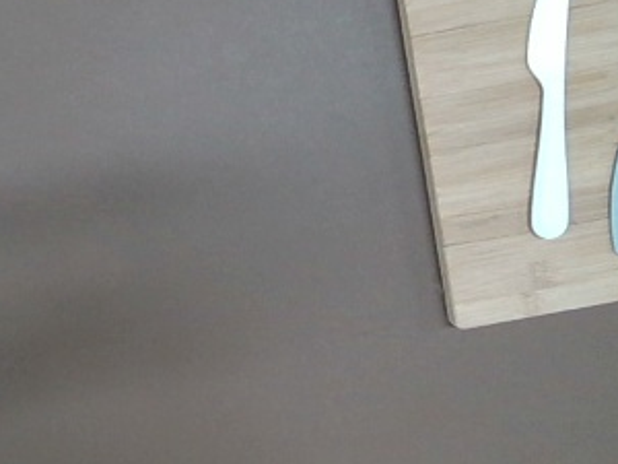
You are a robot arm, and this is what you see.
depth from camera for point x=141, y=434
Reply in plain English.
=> Point x=141, y=434 sits about 52.1 cm away.
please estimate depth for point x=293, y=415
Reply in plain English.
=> I'd estimate 53.3 cm.
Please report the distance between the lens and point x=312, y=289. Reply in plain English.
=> Estimated at 52.2 cm.
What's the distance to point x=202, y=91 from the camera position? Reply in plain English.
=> 49.5 cm.
